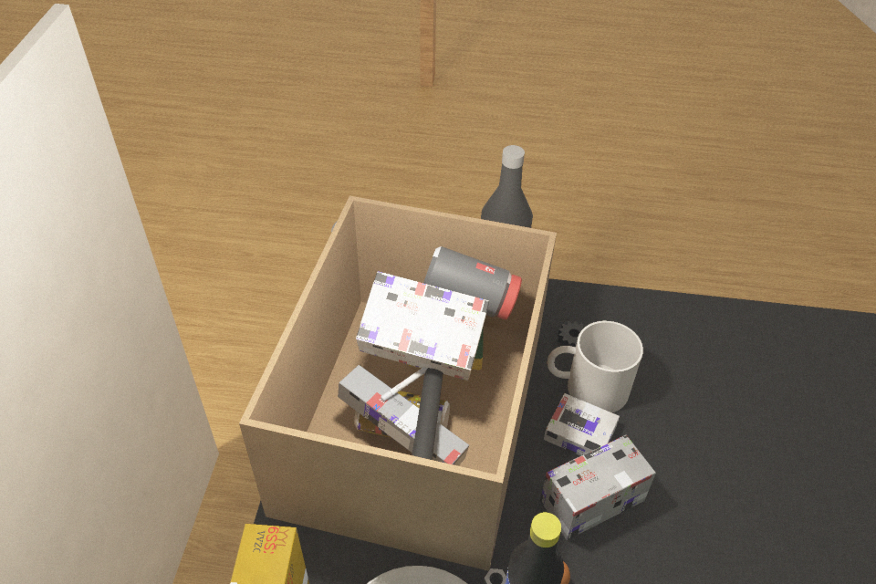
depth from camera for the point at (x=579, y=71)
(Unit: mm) 3141 millimetres
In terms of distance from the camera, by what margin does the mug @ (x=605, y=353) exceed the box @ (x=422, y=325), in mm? 162 millimetres
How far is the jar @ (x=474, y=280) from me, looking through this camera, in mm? 1112 millimetres
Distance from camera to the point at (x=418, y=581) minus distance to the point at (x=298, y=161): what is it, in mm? -1732 millimetres
